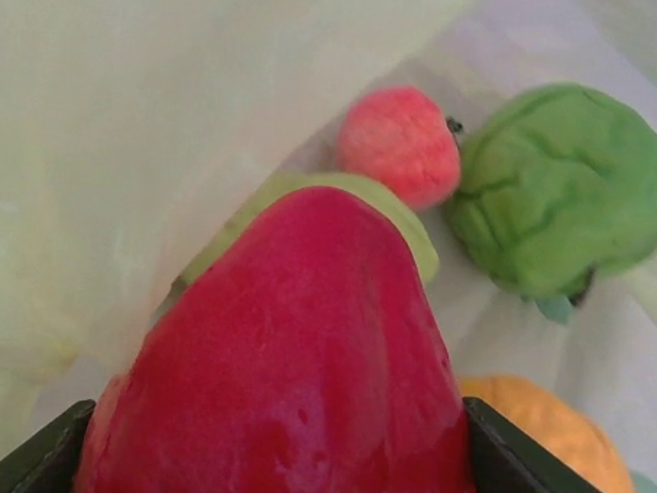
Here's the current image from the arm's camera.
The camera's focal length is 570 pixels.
Give me the depth of point (502, 15).
(1) 3.2 centimetres
(2) 27.7 centimetres
(3) 6.5 centimetres
(4) 13.4 centimetres
(2) 27.7 centimetres
ok so point (242, 349) and point (214, 7), which one is further away from the camera in this shot
(1) point (214, 7)
(2) point (242, 349)
(1) point (214, 7)
I'd like the distance from the camera to point (167, 130).
(1) 18.2 centimetres
(2) 34.4 centimetres
(1) 18.2 centimetres
how far away is point (486, 466) from the camera in this shot
(1) 8.3 centimetres
(2) 14.4 centimetres
(1) 8.3 centimetres
What's the depth of point (183, 448) in this frame?
(1) 3.2 centimetres
(2) 6.9 centimetres
(2) 6.9 centimetres
In this picture, how far from the camera is point (138, 417)?
(1) 13.5 centimetres
(2) 7.3 centimetres
(2) 7.3 centimetres
I want to know how far point (486, 466) is from point (167, 130).
(1) 14.3 centimetres
(2) 7.6 centimetres
(1) 14.3 centimetres
What distance separates point (183, 448) from point (138, 417), in centimeters?
0.8 centimetres
